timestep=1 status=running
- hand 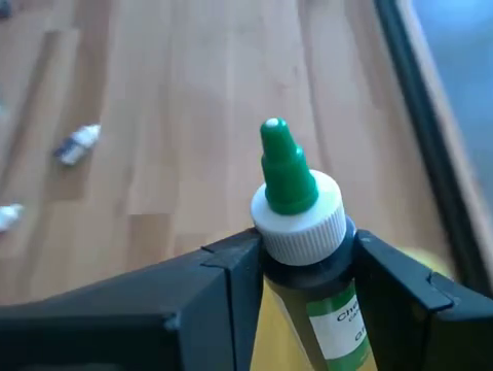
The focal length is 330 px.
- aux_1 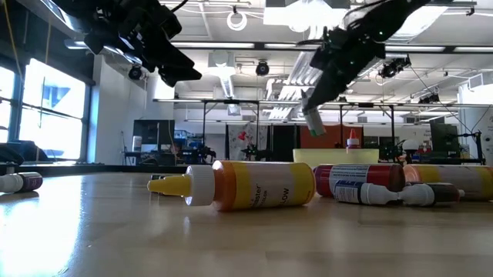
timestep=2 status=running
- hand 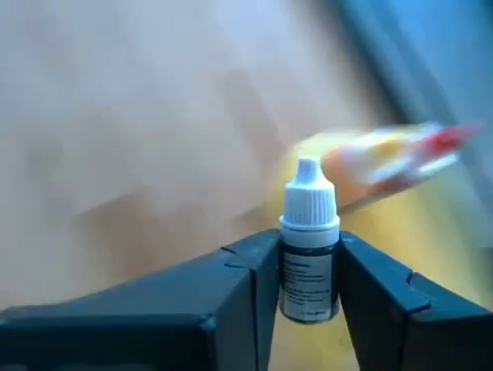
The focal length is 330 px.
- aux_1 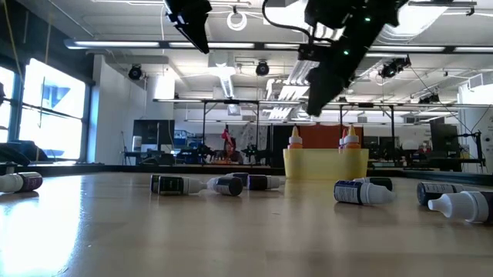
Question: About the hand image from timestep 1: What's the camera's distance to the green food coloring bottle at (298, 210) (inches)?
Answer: 3.4

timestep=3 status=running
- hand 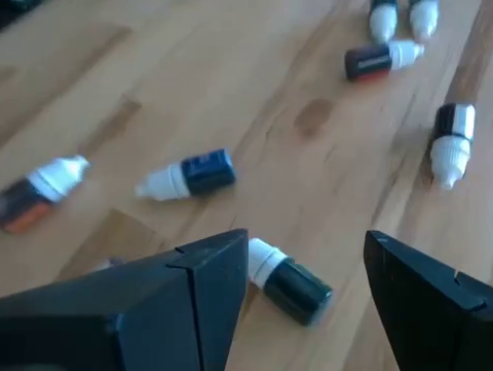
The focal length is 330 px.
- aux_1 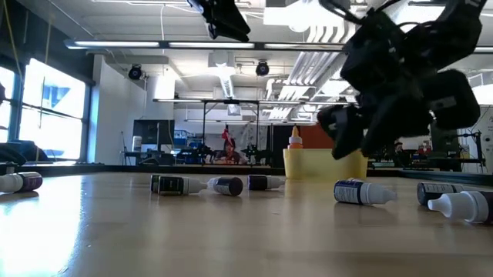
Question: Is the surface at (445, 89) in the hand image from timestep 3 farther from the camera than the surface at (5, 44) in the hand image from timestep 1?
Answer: no

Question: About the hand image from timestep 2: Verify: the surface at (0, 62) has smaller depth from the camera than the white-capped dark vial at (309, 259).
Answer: no

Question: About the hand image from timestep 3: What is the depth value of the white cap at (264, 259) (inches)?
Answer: 5.6

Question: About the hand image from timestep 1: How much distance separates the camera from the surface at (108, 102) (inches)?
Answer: 14.8

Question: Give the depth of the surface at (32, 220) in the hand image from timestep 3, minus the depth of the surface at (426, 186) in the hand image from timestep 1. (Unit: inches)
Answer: -4.3

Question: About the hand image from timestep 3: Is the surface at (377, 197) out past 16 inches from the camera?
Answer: no

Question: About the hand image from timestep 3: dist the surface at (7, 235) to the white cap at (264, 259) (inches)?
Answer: 5.3

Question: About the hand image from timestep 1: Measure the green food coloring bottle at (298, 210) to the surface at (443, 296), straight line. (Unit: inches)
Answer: 1.5

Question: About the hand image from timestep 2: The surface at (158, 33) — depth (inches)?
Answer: 10.6

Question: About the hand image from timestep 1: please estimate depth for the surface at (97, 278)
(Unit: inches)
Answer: 11.4

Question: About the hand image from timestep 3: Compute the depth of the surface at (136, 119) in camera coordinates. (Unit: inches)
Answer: 8.4

